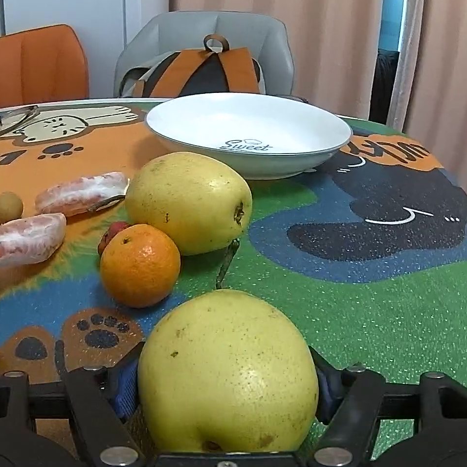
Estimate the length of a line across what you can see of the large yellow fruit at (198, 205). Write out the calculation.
Actual size ≈ 6.9 cm
Opposite edges: (141, 168), (241, 233)
Apparent size = sqrt((241 - 141)^2 + (233 - 168)^2) = 119 px
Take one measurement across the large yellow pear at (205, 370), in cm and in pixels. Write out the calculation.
Actual size ≈ 5.1 cm
Opposite edges: (138, 370), (315, 370)
Apparent size = 315 - 138 = 177 px
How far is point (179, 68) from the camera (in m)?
0.752
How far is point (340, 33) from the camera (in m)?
1.252
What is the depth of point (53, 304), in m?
0.188
